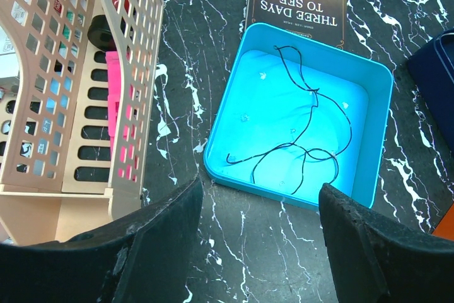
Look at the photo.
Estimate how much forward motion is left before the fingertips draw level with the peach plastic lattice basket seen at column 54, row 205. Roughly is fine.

5 centimetres

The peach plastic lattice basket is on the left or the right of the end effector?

Left

